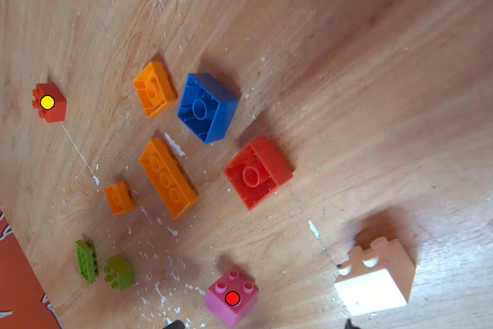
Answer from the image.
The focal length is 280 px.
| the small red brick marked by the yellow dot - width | 1.7 inches |
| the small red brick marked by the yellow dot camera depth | 13.0 inches |
